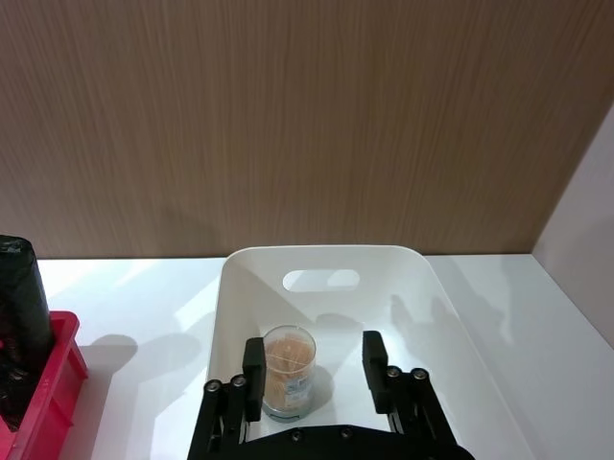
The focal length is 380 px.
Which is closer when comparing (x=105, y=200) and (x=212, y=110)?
(x=212, y=110)

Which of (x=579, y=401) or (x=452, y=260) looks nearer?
(x=579, y=401)

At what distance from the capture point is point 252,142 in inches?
16.02

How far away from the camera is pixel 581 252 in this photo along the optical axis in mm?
437

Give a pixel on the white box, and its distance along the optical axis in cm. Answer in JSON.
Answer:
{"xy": [403, 287], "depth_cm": 36.1}

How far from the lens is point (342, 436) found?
0.346 ft

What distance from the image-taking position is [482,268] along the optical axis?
50.6 cm

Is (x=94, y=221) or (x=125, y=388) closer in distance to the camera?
(x=125, y=388)

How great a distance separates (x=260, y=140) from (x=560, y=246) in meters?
0.39

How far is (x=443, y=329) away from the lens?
11.45 inches

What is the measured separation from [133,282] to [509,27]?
1.612 feet

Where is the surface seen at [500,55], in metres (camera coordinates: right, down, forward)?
(0.186, -0.168, 0.357)

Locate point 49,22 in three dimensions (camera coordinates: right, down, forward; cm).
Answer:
(-22.3, -18.2, 32.8)

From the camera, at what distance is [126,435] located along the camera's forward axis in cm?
32.5

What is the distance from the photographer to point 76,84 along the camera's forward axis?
361 mm

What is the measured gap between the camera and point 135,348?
39.6 cm

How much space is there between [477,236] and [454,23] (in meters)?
0.27

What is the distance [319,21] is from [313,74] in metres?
0.05
